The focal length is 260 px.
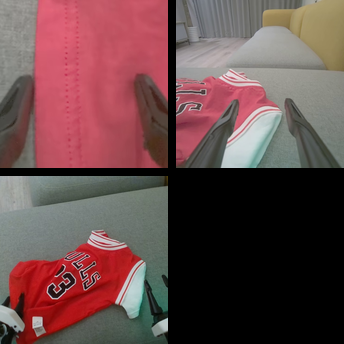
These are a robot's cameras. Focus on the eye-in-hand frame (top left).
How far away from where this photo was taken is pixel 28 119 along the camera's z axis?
9.2cm

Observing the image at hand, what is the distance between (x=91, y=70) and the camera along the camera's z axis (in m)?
0.10

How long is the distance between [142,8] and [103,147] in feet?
0.22

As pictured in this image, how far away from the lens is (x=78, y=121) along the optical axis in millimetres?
98

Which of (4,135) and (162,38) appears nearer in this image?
(4,135)

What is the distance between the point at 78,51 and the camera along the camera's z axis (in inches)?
4.16

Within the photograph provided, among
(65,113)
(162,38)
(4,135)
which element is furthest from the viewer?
(162,38)

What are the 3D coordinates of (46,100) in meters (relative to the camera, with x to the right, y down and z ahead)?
(-0.014, 0.006, 0.100)

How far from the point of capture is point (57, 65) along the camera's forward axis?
0.340ft

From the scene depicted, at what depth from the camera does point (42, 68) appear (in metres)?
0.10

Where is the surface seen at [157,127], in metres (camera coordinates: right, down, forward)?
(0.023, 0.014, 0.083)

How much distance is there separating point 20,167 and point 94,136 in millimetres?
28

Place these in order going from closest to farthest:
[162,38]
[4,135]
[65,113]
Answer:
[4,135], [65,113], [162,38]

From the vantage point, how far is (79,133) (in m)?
0.10

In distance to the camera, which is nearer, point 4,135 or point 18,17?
point 4,135

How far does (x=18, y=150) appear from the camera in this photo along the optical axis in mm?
85

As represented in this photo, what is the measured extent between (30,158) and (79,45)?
4.8 cm

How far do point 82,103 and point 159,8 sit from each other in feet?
0.20

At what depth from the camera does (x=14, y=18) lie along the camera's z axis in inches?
4.15

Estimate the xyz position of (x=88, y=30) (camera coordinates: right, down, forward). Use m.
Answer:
(0.002, -0.023, 0.110)

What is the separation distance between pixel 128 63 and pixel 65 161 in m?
0.05

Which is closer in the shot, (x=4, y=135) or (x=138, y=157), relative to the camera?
(x=4, y=135)

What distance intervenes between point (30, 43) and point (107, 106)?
0.04m
